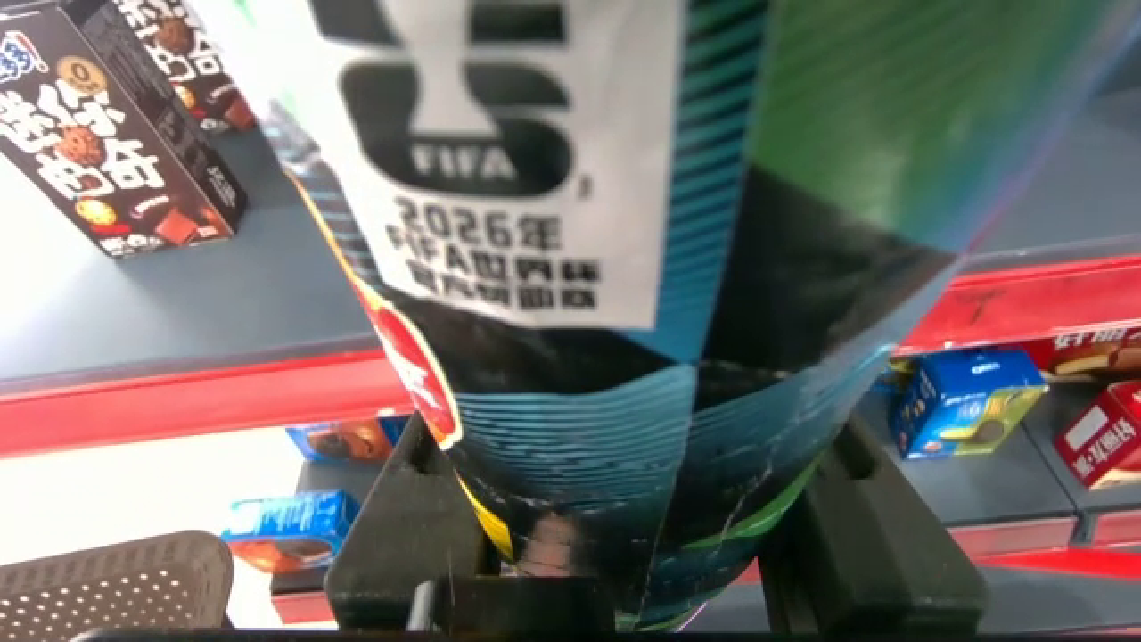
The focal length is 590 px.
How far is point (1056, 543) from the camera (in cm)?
62.3
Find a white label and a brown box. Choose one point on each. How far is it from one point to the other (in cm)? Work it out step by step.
White label: pixel (492, 132), depth ≈ 3.5 cm
Brown box: pixel (100, 134), depth ≈ 32.1 cm
Difference in the image plane ≈ 27.3 cm
Depth difference = 32.1 - 3.5 = 28.6 cm
Straight-line distance = √(difference in the image plane² + depth difference²) = √(27.3² + 28.6²) = 39.5 cm
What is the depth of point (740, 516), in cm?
7.0
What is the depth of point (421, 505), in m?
0.080
